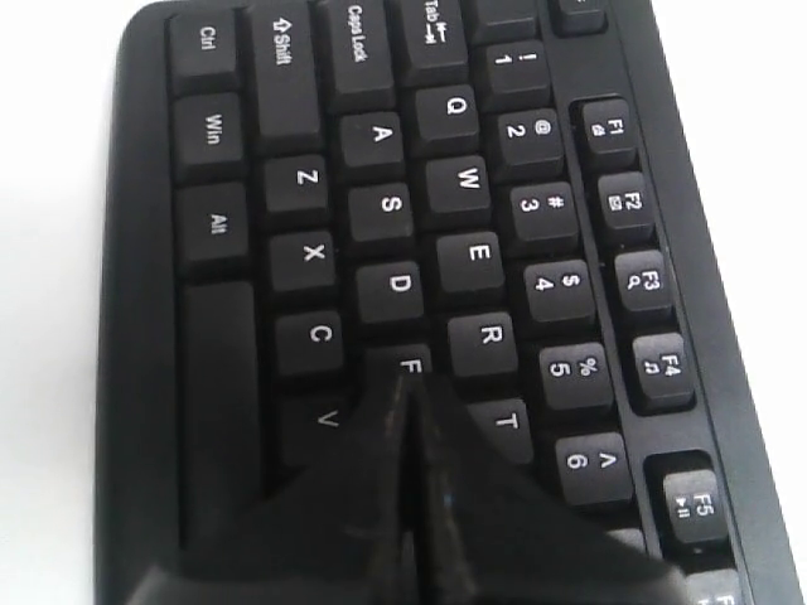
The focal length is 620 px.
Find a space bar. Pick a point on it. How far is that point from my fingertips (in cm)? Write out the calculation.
Where the fingertips would meet: pixel (410, 451), depth ≈ 12.0 cm
Space bar: pixel (220, 352), depth ≈ 13.6 cm
Forward = object depth − fingertip depth = 13.6 − 12.0 = 1.6 cm
Right of the fingertips ≈ -4.2 cm
Down from the fingertips ≈ -1.7 cm
Total distance = √(forward² + right² + down²) = √(1.6² + (-4.2)² + (-1.7)²) = 4.8 cm
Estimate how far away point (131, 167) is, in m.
0.151
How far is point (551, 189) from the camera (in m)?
0.145
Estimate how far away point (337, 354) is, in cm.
13.5
